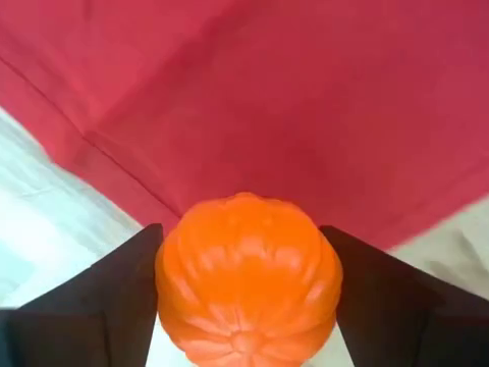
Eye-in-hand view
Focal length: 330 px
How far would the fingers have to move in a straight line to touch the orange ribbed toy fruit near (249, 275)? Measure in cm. 3 centimetres
